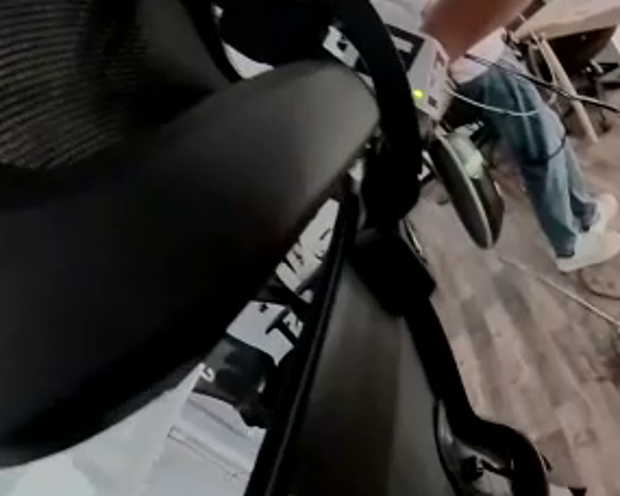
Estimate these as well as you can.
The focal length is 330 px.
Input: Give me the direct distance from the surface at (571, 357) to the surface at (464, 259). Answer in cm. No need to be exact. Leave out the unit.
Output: 105
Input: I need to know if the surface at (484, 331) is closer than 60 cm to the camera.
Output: No
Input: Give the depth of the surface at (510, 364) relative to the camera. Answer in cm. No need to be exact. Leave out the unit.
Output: 116
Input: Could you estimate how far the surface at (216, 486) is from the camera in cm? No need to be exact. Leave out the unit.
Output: 112
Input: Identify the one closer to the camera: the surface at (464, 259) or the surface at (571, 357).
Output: surface at (571, 357)
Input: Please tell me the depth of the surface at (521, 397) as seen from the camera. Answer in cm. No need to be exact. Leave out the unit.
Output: 101
